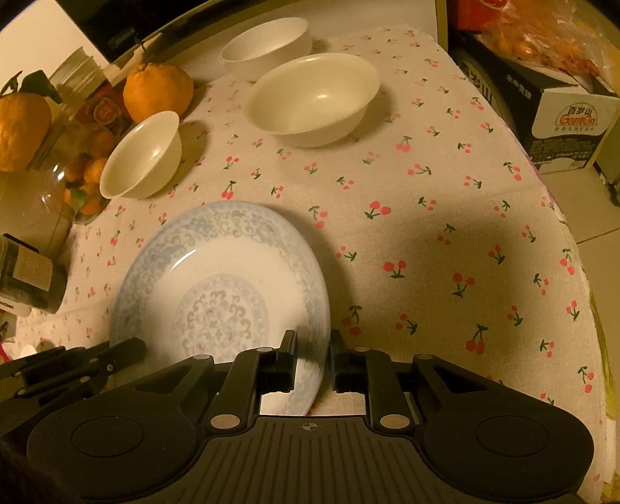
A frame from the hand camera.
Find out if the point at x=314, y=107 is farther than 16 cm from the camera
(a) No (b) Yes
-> b
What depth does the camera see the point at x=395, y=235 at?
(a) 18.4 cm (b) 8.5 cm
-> a
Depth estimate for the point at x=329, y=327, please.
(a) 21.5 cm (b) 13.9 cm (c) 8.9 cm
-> b
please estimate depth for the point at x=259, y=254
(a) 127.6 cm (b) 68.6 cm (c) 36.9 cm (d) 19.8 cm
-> d
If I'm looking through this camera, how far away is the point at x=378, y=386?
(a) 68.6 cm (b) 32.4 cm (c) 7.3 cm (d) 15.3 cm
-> c
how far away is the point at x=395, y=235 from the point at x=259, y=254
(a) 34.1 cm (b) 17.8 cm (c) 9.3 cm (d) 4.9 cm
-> c
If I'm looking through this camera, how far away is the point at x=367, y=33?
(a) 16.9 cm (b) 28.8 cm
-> b
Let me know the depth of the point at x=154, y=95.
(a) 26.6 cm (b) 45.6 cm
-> a
